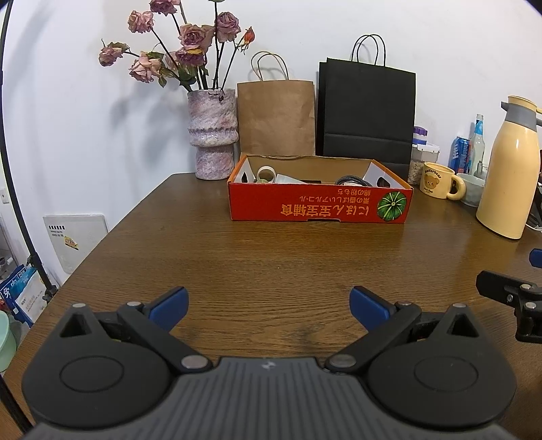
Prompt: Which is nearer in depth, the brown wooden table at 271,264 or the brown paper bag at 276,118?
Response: Closer: the brown wooden table

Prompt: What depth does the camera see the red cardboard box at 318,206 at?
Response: Its depth is about 42.1 centimeters.

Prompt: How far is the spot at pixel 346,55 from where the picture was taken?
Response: I'd estimate 58.6 centimeters.

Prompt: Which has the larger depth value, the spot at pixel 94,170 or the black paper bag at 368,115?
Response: The spot at pixel 94,170 is the more distant one.

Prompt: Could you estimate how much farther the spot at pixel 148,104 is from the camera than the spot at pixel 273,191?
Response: 24.9 centimeters, approximately.

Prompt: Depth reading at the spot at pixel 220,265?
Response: It's about 33.0 centimeters away.

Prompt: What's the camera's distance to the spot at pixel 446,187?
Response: It's roughly 55.2 centimeters from the lens.

